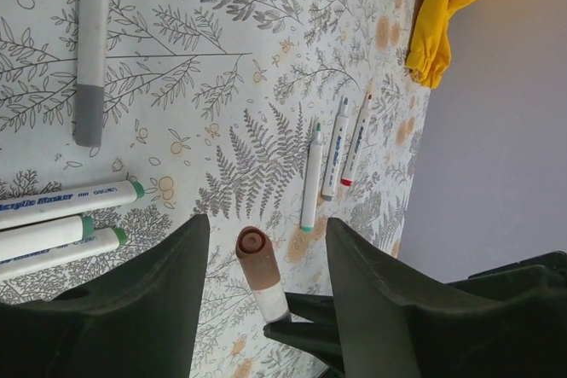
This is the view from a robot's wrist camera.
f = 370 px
Robot, how far forward along the approach axis is the green cap at pixel (118, 230) from your fingertips? Use a full sentence.
In the gripper's forward direction, the gap from the tips to the green cap at pixel (118, 230) measures 0.028 m.

Determine how far the end effector tips are from the dark brownish pen cap at pixel (253, 246). Reply in plain English.
Straight-line range from the fingertips to the dark brownish pen cap at pixel (253, 246): 0.025 m.

How far sideways must you move the gripper to be aligned with the green cap at pixel (118, 230)? Use a full sentence.
To be in line with the green cap at pixel (118, 230), the fingertips should slide 0.087 m left.

